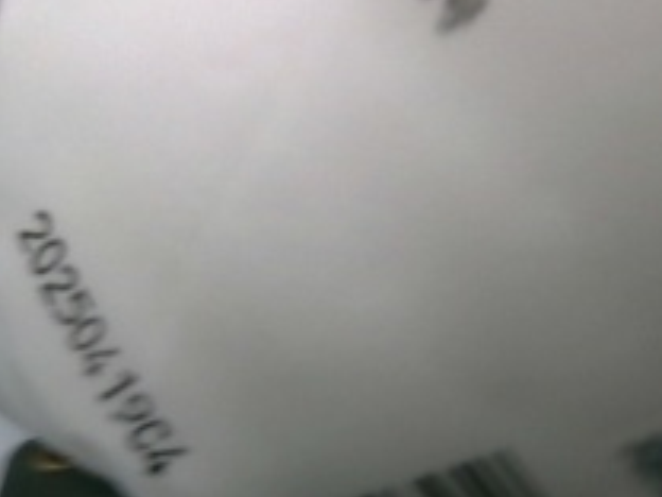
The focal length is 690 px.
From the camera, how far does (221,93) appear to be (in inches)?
2.26

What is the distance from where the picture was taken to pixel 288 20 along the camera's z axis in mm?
55

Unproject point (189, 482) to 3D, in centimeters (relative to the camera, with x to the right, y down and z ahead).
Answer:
(-1.4, 2.2, 6.4)

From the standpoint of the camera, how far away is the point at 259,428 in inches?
2.34

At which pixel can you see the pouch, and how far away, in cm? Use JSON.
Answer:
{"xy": [466, 237], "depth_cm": 5.0}

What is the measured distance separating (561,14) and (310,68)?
0.72 inches

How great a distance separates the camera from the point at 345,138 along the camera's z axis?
5.3cm

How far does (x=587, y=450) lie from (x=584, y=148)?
0.022 meters

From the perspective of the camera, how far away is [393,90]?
52 millimetres

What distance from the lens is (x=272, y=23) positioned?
5.6 centimetres

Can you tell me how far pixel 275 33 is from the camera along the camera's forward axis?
0.055 metres

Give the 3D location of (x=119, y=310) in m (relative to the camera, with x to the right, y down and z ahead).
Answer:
(-0.020, 0.006, 0.064)

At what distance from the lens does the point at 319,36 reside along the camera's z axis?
0.054 meters
